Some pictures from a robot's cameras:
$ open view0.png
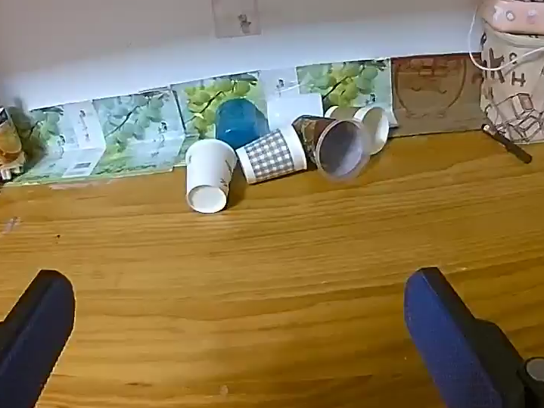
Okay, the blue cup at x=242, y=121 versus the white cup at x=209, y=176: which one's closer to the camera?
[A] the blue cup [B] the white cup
B
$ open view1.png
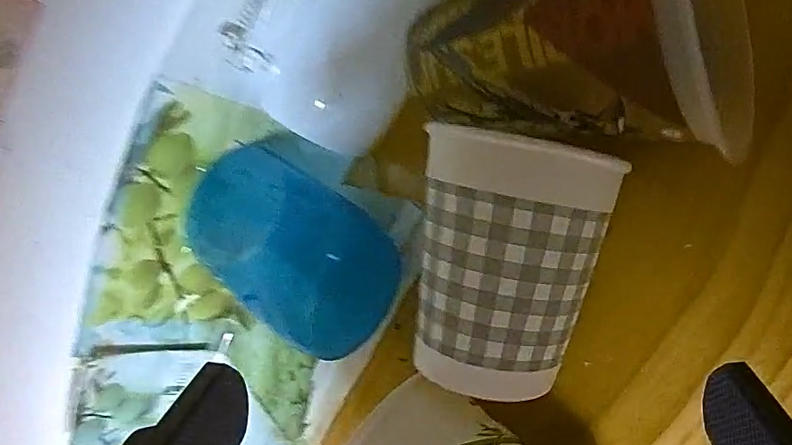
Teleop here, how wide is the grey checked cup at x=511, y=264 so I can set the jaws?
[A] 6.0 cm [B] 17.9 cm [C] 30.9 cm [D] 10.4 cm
A
